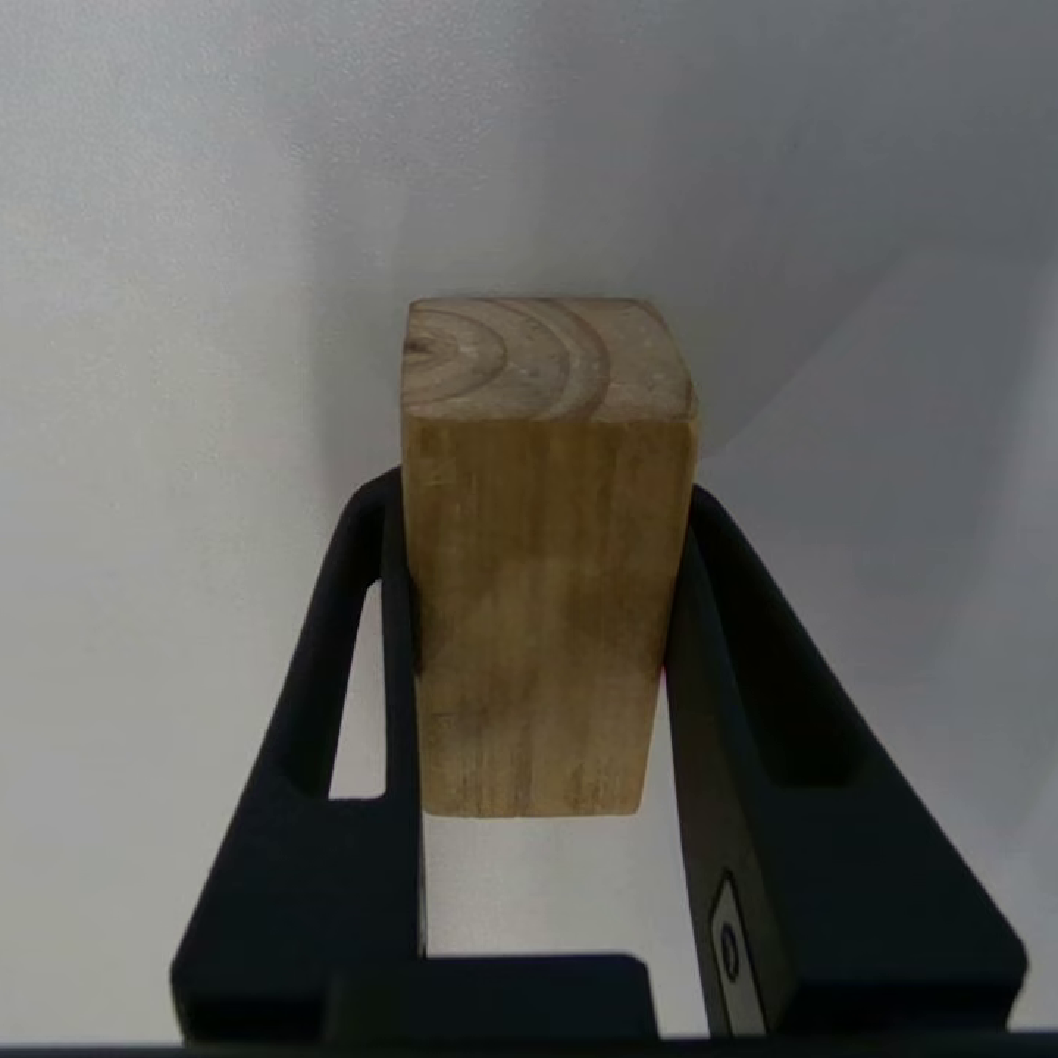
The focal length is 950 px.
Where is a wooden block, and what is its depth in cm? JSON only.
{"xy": [550, 401], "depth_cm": 9.4}
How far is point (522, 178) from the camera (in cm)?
11.0
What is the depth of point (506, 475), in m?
0.095
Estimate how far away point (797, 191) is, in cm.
10.7
